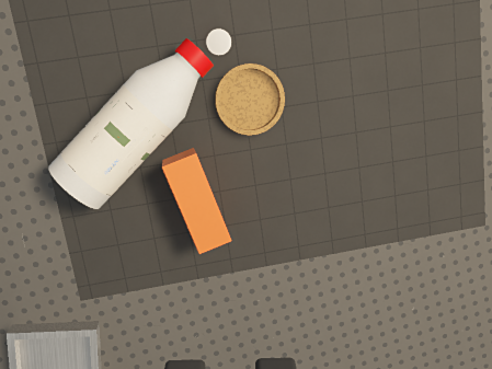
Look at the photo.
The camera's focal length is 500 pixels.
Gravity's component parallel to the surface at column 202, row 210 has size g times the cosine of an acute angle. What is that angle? 90°
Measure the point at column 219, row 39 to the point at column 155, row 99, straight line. 88 millimetres
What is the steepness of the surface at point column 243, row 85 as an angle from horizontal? 0°
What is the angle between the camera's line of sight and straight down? 14°
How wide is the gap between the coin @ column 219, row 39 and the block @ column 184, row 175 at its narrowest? 81 millimetres
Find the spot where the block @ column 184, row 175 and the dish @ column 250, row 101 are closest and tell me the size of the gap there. 34 millimetres
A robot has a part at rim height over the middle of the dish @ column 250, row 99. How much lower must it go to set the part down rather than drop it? 7 millimetres
